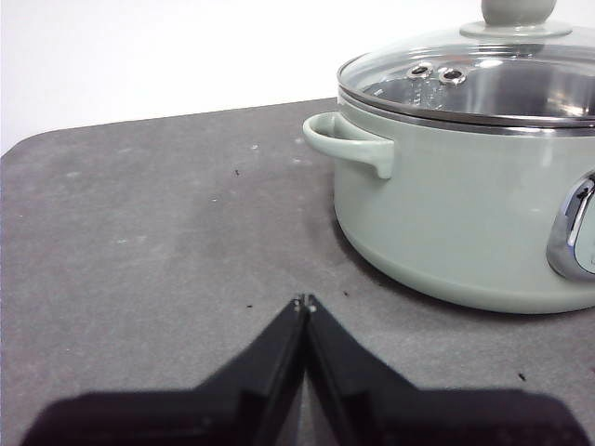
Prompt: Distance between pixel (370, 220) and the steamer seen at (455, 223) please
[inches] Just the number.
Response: 2.5

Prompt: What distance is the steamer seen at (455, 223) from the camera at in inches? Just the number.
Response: 9.6

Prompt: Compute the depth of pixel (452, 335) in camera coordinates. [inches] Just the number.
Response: 10.9

